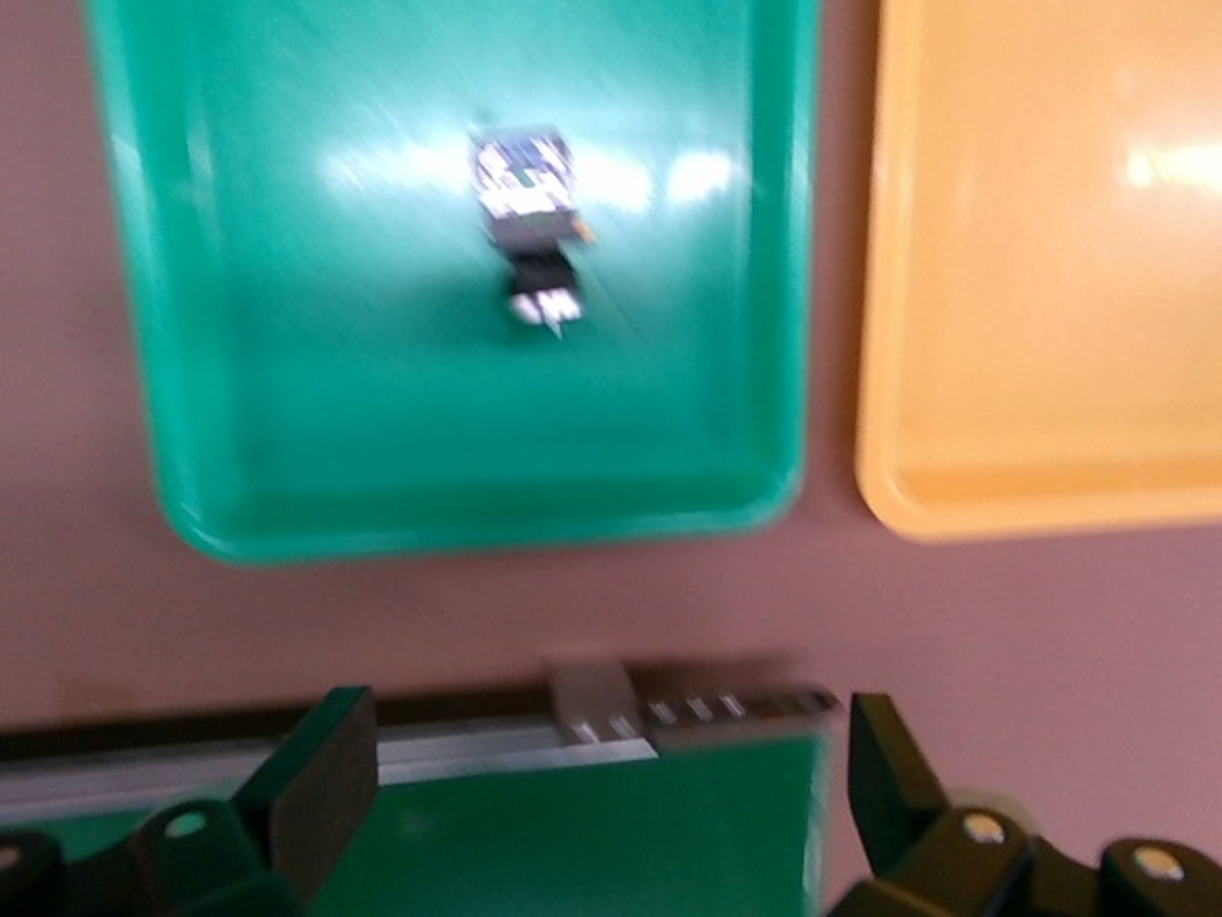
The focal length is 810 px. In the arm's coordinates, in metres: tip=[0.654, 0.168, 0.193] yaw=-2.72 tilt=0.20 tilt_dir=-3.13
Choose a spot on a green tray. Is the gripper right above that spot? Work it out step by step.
Green tray: at (356, 400)
Spot straight below the gripper: (561, 471)
Offset right in the image: about -0.083 m
Offset up in the image: about 0.036 m
Image right, in the arm's axes = (cos(yaw), sin(yaw)) = (cos(-2.72), sin(-2.72)) = (-0.912, -0.409)
Image up, in the arm's axes = (-sin(yaw), cos(yaw)) = (0.409, -0.912)
Move = offset right * image right + offset up * image up = -0.083 * (-0.912, -0.409) + 0.036 * (0.409, -0.912) = (0.090, 0.001) m
New position = tip + move = (0.654, 0.168) + (0.090, 0.001) = (0.744, 0.169) m
Distance to move = sqrt(0.090^2 + 0.001^2) = 0.090 m
Lined up (within 0.02 m)? 0.090 >= 0.02, so no
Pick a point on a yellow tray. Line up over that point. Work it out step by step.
Yellow tray: at (1101, 326)
Spot straight below the gripper: (561, 471)
Offset right in the image: about 0.261 m
Offset up in the image: about 0.056 m
Image right, in the arm's axes = (cos(yaw), sin(yaw)) = (cos(-2.72), sin(-2.72)) = (-0.912, -0.409)
Image up, in the arm's axes = (-sin(yaw), cos(yaw)) = (0.409, -0.912)
Move = offset right * image right + offset up * image up = 0.261 * (-0.912, -0.409) + 0.056 * (0.409, -0.912) = (-0.215, -0.158) m
New position = tip + move = (0.654, 0.168) + (-0.215, -0.158) = (0.439, 0.010) m
Distance to move = sqrt((-0.215)^2 + (-0.158)^2) = 0.267 m
Lined up already (within 0.02 m)? 0.267 >= 0.02, so no
